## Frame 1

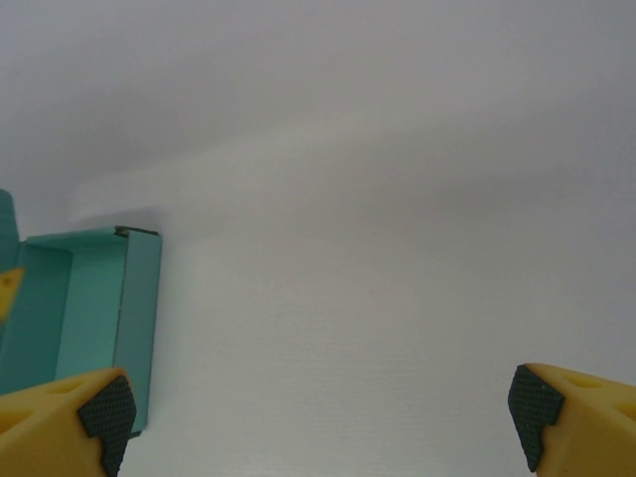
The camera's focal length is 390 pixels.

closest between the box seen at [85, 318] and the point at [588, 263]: The point at [588, 263].
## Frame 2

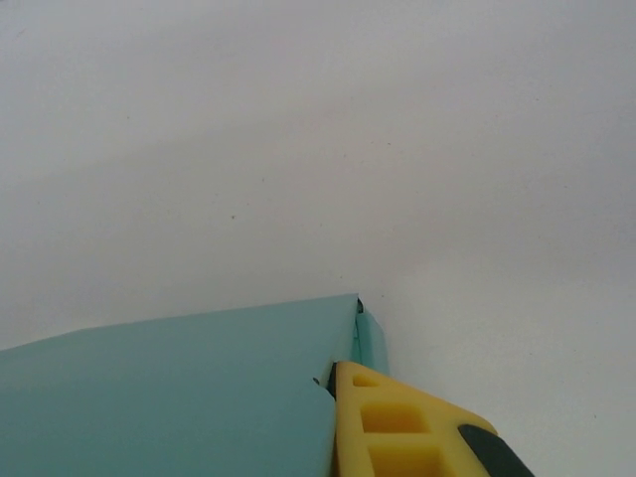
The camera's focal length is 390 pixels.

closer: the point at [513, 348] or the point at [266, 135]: The point at [513, 348].
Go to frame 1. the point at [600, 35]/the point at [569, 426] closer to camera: The point at [569, 426].
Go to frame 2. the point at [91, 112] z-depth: 27.0 cm.
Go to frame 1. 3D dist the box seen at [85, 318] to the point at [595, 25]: 41.2 cm.
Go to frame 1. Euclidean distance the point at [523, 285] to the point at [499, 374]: 5.0 cm.
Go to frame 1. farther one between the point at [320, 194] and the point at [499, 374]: The point at [320, 194].
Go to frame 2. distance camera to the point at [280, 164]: 22.9 cm.
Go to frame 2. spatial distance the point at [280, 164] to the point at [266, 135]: 2.3 cm.
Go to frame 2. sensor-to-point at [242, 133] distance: 24.0 cm.
